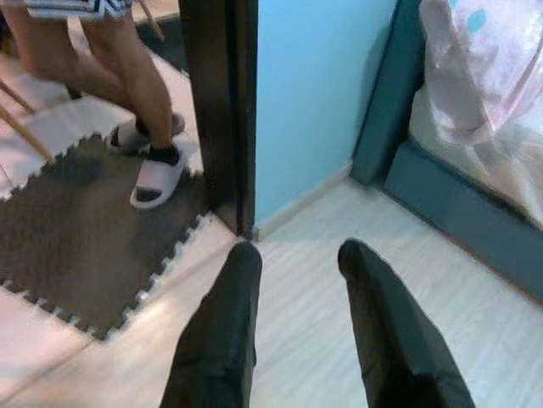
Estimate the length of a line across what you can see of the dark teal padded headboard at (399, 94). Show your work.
Real size ≈ 9.9 cm
Edge pixels: (375, 87), (413, 98)
Size in pixels = √((413 − 375)² + (98 − 87)²) = 40 px
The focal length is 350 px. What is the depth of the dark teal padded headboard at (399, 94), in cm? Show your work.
Depth = focal length × real size ÷ size in pixels = 350 × 9.9 ÷ 40 = 86.6 cm
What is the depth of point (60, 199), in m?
0.974
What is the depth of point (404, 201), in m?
1.069
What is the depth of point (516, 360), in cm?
81.3
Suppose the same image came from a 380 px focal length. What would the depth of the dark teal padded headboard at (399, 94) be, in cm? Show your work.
Depth = focal length × real size ÷ size in pixels = 380 × 9.9 ÷ 40 = 94.0 cm
